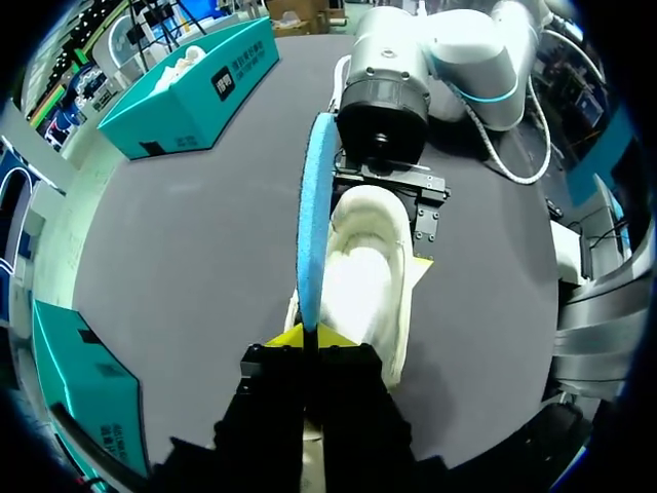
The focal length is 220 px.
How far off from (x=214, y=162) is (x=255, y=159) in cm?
7.5

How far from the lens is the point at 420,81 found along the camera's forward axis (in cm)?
15.2

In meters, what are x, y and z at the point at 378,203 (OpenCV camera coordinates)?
(0.032, -0.023, 0.116)

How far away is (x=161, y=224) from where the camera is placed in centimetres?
27.2

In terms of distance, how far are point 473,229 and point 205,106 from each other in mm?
432

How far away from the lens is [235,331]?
0.21 meters

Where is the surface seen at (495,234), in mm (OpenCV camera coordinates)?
(234, -15, 221)

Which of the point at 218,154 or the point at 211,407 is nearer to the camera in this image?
the point at 211,407

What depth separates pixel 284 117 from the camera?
1.043ft

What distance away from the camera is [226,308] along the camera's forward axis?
0.736ft

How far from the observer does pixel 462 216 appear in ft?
0.77

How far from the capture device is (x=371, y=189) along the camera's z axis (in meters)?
0.12

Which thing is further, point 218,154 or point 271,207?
point 218,154

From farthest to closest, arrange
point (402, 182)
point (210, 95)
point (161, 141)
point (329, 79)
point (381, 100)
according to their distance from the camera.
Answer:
point (329, 79), point (161, 141), point (210, 95), point (402, 182), point (381, 100)

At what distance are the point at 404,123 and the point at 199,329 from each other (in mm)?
287

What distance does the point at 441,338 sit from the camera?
19.2cm

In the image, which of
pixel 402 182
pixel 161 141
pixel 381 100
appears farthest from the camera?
pixel 161 141

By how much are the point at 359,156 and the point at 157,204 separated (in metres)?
0.33

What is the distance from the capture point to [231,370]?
0.20m

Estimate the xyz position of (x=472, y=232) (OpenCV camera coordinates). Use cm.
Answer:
(19.2, -1.6, 22.6)

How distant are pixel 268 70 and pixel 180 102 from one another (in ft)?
0.96

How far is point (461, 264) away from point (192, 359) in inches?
13.49

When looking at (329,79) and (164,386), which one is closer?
(164,386)
